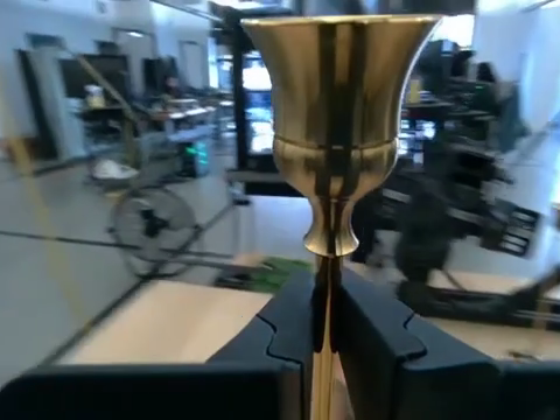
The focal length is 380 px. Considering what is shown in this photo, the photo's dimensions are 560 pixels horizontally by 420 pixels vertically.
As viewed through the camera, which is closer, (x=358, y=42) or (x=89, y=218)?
(x=358, y=42)

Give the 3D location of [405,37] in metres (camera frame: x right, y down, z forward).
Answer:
(0.023, -0.032, 0.071)

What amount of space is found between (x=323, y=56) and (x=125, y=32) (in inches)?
229.56

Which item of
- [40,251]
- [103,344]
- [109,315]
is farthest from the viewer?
[40,251]

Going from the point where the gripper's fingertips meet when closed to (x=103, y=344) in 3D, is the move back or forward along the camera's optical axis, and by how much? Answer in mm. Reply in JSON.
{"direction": "forward", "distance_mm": 263}

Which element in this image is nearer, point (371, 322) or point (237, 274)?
point (371, 322)

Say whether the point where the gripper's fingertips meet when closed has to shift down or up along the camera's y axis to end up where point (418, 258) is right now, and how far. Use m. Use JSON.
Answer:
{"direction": "down", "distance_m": 0.062}

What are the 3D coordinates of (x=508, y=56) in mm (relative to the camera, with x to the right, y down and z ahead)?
(2858, -1923, 4687)

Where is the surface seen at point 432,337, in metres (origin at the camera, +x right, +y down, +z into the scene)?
(0.026, 0.022, 0.064)

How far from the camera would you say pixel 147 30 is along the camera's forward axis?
16.749ft

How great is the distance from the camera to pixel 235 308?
0.428 metres

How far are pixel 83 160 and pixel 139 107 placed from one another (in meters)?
1.094

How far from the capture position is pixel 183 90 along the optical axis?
5.192 metres

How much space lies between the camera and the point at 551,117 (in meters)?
4.677

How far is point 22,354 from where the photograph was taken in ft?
6.098

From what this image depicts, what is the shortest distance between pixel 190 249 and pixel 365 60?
2953mm

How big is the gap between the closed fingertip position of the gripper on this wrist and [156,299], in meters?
0.385

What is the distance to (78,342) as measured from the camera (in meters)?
1.942

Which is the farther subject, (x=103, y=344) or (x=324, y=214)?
(x=103, y=344)

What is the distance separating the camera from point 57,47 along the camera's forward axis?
4971mm

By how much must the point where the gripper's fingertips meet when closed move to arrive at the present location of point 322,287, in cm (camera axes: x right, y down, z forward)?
(0.0, -0.1, -1.5)

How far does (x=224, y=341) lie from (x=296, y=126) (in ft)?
1.099

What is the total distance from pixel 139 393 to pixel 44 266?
322.3 centimetres

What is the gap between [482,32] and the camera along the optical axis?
15.347ft

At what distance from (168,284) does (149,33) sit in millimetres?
5471

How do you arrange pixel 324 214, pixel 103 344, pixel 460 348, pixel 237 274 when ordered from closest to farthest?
1. pixel 460 348
2. pixel 324 214
3. pixel 103 344
4. pixel 237 274

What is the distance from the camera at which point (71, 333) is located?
2009 millimetres
